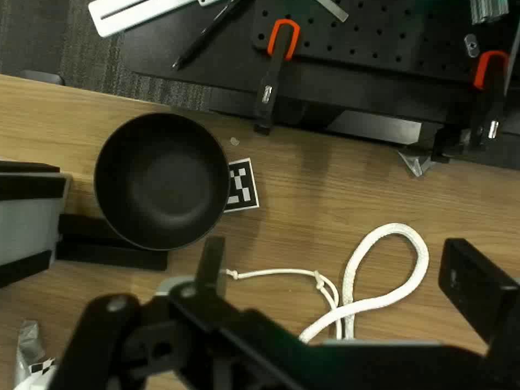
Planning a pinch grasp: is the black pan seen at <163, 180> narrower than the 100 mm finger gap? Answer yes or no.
No
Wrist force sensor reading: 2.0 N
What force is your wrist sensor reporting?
My wrist sensor is reporting 2.0 N.
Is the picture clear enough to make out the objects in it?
Yes, the main objects are easy to make out, though the dark areas show little detail.
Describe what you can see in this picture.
A round black bowl, a patterned black-and-white marker card and a looped white rope lie on a wooden surface, with orange-tipped black clamps on a dark perforated board above and dark gripper parts at the bottom.
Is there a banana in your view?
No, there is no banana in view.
